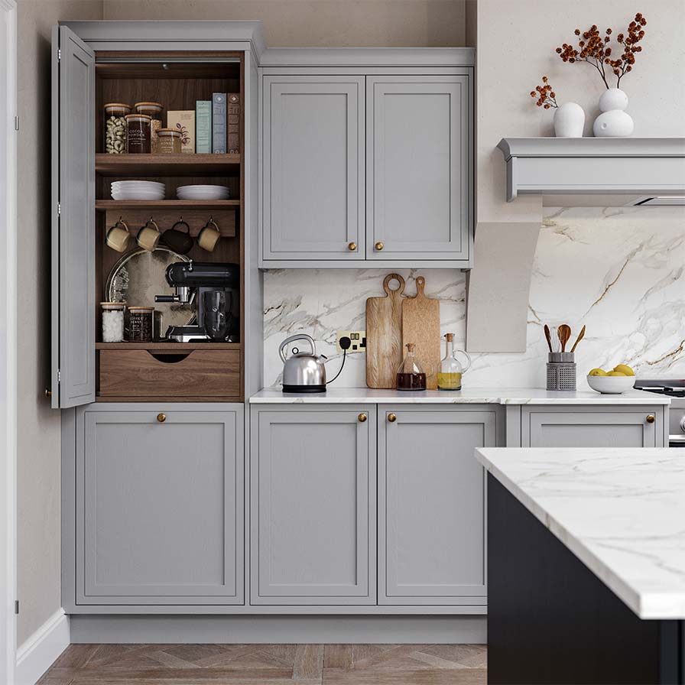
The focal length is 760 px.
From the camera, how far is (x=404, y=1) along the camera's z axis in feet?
11.3

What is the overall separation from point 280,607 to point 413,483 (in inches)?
27.6

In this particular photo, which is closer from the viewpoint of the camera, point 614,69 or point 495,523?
point 495,523

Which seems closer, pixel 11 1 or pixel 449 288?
pixel 11 1

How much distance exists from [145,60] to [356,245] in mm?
1094

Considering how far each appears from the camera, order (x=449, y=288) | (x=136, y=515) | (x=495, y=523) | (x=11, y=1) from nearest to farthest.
1. (x=495, y=523)
2. (x=11, y=1)
3. (x=136, y=515)
4. (x=449, y=288)

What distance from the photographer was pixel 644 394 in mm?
2988

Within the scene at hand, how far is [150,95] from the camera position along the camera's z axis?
325cm

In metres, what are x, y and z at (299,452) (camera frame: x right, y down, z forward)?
(-0.17, 0.43, 2.92)

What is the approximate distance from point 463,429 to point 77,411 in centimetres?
148

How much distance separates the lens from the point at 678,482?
1.42 metres

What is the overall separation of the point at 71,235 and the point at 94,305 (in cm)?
35

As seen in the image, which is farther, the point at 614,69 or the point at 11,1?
the point at 614,69

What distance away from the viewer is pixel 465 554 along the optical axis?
9.61 feet

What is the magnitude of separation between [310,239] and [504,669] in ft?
6.23

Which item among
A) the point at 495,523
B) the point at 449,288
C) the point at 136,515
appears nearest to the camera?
the point at 495,523

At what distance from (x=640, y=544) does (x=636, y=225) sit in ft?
8.90

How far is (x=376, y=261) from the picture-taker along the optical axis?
10.3ft

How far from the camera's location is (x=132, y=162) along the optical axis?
9.63 ft

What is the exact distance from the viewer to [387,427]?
9.61 feet

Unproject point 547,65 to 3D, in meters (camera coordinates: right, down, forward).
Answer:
(0.82, -1.11, 3.03)

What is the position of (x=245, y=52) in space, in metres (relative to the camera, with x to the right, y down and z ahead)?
(-0.37, -1.10, 2.89)

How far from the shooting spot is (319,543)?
292 centimetres
